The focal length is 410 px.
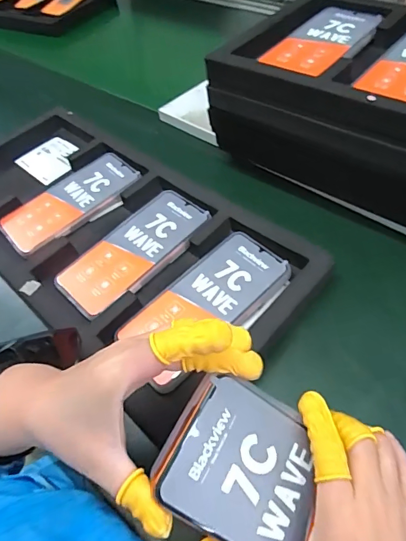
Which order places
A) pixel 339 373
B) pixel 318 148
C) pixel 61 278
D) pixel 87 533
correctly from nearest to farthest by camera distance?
1. pixel 87 533
2. pixel 339 373
3. pixel 318 148
4. pixel 61 278

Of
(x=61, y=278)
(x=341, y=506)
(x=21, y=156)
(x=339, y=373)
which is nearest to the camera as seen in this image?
(x=341, y=506)

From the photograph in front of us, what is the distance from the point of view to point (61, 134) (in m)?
0.609

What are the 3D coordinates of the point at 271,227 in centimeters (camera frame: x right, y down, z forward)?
(7.1, -4.6, 41.7)

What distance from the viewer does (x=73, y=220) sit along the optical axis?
1.590 ft

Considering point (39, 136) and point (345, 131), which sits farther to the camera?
point (39, 136)

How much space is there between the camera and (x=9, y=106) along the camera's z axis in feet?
2.432

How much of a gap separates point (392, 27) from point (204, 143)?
26.8 centimetres

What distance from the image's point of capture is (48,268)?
1.429 feet

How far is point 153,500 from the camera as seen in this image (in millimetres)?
229

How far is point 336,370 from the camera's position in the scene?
34.3cm

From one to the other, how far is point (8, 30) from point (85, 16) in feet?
0.574

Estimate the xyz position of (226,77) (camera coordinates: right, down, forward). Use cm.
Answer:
(2.4, -19.8, 40.5)

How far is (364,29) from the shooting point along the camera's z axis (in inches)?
17.11

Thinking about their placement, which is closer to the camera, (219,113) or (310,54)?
(310,54)

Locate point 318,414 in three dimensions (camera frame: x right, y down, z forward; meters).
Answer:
(0.069, 0.084, 0.248)

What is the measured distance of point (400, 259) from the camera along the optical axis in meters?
0.404

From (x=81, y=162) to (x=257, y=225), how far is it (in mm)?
263

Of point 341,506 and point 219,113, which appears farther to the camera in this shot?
point 219,113

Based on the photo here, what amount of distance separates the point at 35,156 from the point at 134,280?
29.5 centimetres

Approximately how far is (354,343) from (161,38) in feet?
2.972

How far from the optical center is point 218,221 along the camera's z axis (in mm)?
437

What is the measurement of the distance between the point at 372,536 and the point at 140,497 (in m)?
0.120
